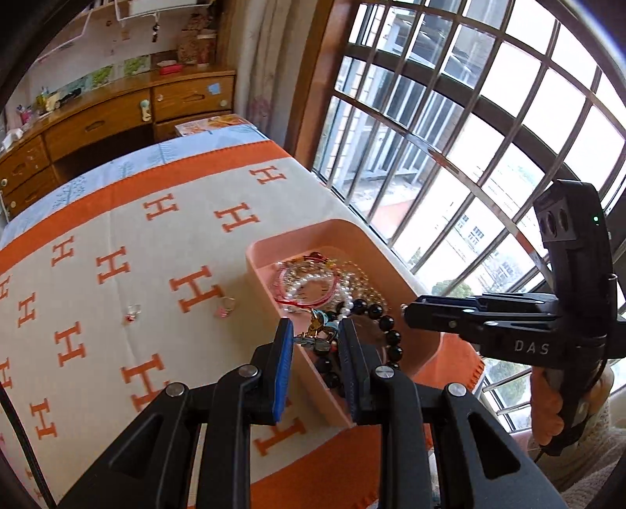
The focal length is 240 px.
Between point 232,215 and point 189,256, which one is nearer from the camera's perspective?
point 189,256

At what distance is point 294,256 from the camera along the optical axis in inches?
10.76

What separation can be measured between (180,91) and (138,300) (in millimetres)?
870

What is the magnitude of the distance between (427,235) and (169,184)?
0.632 metres

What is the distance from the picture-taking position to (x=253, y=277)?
213 millimetres

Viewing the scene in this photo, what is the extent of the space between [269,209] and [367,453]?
30.7 centimetres

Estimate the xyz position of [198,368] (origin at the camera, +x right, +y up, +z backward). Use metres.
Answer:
(-0.100, -0.091, -0.183)

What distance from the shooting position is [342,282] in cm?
24.1

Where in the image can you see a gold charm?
[319,327]

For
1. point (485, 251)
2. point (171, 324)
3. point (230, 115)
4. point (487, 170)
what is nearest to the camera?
point (171, 324)

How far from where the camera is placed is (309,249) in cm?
28.1

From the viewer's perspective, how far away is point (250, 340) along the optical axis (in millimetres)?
210

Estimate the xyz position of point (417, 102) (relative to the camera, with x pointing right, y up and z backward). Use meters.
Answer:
(0.280, 0.430, -0.483)

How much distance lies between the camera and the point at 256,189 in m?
0.336

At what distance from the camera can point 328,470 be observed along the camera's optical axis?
15.0 centimetres

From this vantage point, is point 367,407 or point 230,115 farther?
point 230,115

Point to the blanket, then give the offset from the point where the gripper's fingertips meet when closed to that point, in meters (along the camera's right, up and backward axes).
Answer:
[117,235], offset (-0.253, 0.074, -0.107)

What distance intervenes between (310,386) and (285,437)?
0.053 meters

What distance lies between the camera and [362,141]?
0.735m
